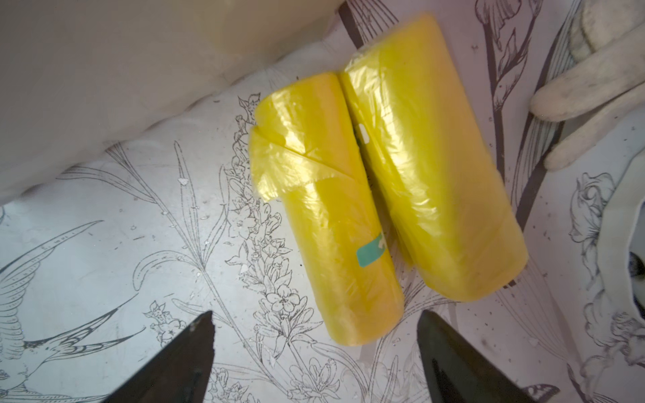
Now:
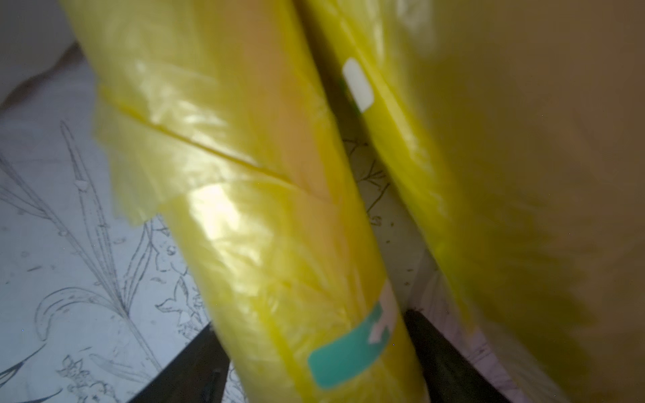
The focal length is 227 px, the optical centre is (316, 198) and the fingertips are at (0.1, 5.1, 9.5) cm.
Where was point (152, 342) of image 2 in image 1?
[219, 287]
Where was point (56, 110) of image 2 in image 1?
[173, 134]
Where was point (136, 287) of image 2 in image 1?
[212, 248]
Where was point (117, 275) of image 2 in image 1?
[200, 241]
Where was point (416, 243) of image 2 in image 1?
[387, 218]
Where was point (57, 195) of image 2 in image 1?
[165, 187]
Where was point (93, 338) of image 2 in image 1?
[176, 286]
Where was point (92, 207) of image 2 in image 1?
[189, 196]
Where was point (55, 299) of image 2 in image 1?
[151, 259]
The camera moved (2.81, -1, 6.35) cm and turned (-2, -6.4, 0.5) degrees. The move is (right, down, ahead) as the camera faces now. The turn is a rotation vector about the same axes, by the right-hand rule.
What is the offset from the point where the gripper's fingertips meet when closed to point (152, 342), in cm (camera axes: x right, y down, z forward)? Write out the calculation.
Match in image 1: (219, 287)
Lens distortion: small
With the camera's turn undone = (219, 287) rotated by (2, 6.4, -0.5) degrees = (249, 275)
Parallax in x = 249 − 152 = 97 px
Pixels from centre = 249 − 316 = -67 px
Depth = (focal length × move right − pixels from centre × move ahead) ÷ parallax = (227 × 2.81 − (-67) × 6.35) ÷ 97 = (637.87 − (-425.45)) ÷ 97 = 1063.32 ÷ 97 = 11.0 cm
Right of the camera ≈ -8.0 cm
Down from the camera ≈ 6.6 cm
Offset = (right, down, depth) − fingertips = (-8.0, 6.6, 11.0) − (0.1, 5.1, 9.5) = (-8.1, 1.5, 1.5) cm
Is that point where the fingertips would close? no
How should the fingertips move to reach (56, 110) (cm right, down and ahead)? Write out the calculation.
Match in image 1: (173, 134)
Lens distortion: small
With the camera's turn undone = (173, 134) rotated by (2, 6.4, -0.5) degrees = (204, 131)
Parallax in x = 204 − 56 = 148 px
Pixels from centre = 204 − 316 = -112 px
Depth = (focal length × move right − pixels from centre × move ahead) ÷ parallax = (227 × 2.81 − (-112) × 6.35) ÷ 148 = (637.87 − (-711.2)) ÷ 148 = 1349.07 ÷ 148 = 9.1 cm
Right of the camera ≈ -10.5 cm
Down from the camera ≈ -3.3 cm
Offset = (right, down, depth) − fingertips = (-10.5, -3.3, 9.1) − (0.1, 5.1, 9.5) = (-10.6, -8.4, -0.4) cm
Is that point where the fingertips would close? no
